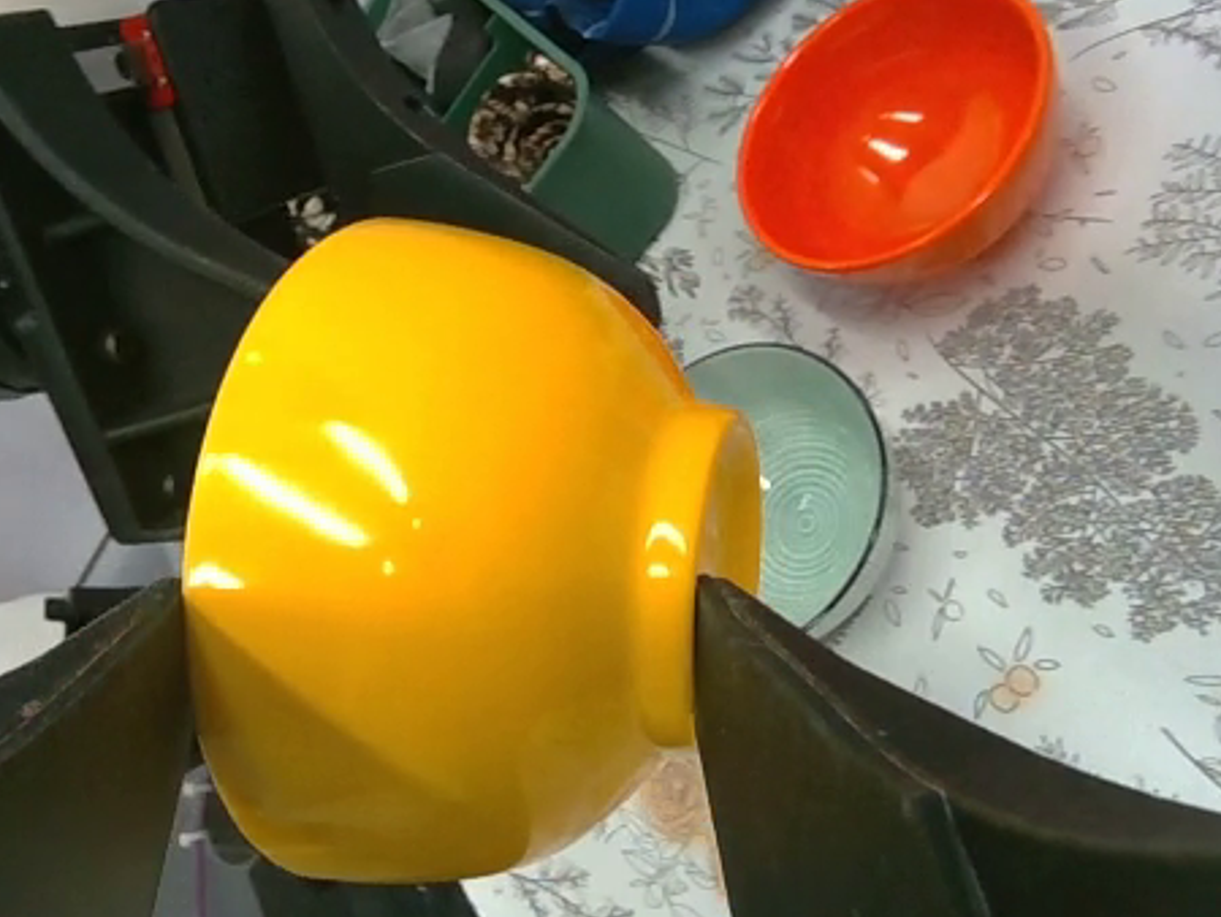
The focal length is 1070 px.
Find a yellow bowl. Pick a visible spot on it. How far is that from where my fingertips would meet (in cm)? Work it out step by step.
Where the fingertips would meet: pixel (446, 602), depth ~ 14.9 cm
Yellow bowl: pixel (465, 500), depth ~ 13.2 cm
Forward = object depth - fingertip depth = 13.2 - 14.9 = -1.7 cm
Right of the fingertips ~ 0.2 cm
Down from the fingertips ~ -1.5 cm
Distance = sqrt(forward**2 + right**2 + down**2) = sqrt((-1.7)**2 + 0.2**2 + (-1.5)**2) = 2.3 cm
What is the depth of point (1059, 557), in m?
0.337
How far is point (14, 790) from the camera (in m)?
0.086
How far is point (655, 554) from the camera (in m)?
0.139
